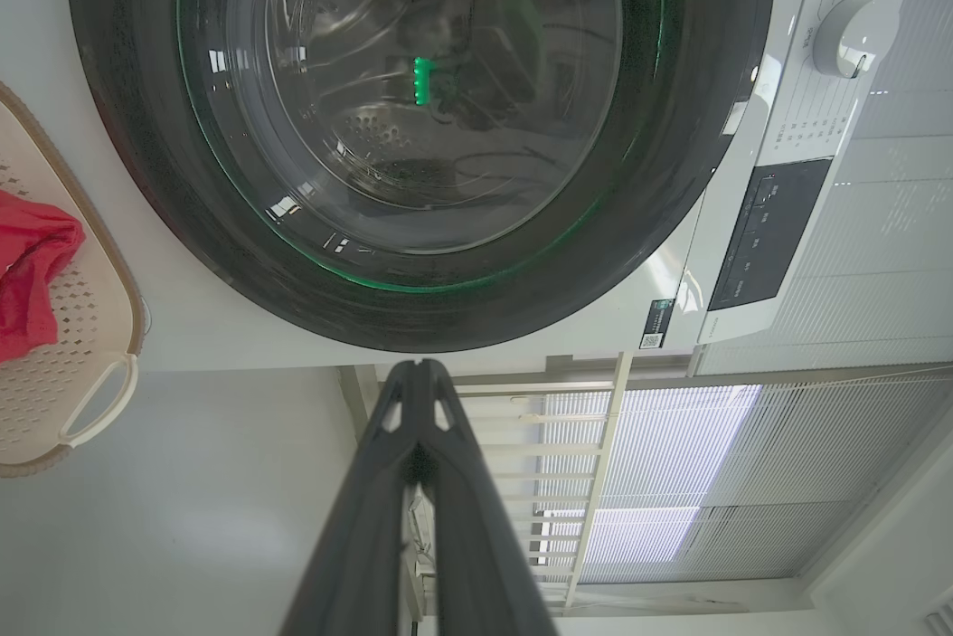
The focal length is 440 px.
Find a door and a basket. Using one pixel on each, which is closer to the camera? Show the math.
Door: pixel (137, 165), depth ≈ 36.2 cm
Basket: pixel (100, 255), depth ≈ 45.2 cm
Compare the depths: 36.2 < 45.2
Closer: door
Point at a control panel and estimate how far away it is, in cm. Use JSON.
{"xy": [759, 229], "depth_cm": 43.9}
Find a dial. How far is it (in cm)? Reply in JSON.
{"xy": [850, 30], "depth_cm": 32.3}
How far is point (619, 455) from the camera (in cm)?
181.3
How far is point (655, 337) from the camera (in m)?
0.512
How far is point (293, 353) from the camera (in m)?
0.540
